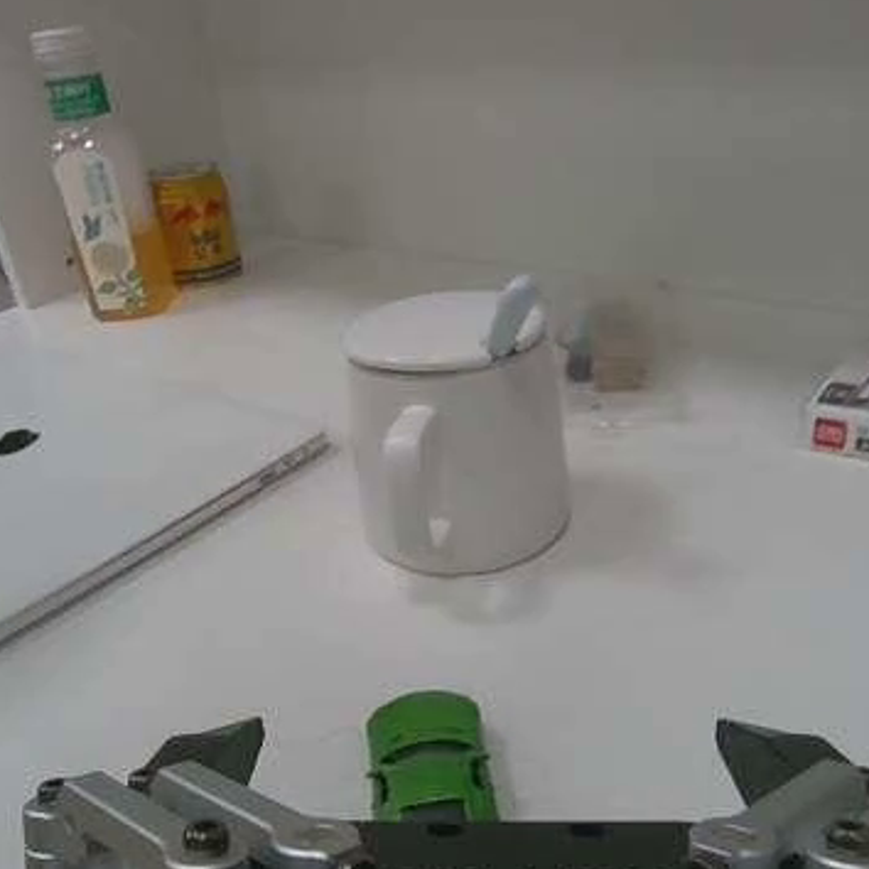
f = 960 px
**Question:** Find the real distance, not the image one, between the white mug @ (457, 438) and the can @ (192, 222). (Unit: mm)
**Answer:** 480 millimetres

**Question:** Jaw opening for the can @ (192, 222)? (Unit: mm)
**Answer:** 58 millimetres

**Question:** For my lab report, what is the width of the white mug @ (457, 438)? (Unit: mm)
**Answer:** 86 millimetres

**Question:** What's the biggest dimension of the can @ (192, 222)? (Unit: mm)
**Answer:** 89 millimetres

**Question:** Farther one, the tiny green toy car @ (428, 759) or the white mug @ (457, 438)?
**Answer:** the white mug

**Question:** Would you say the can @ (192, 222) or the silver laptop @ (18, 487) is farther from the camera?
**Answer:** the can

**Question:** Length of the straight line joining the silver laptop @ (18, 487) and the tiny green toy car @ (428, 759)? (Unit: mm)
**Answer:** 304 millimetres

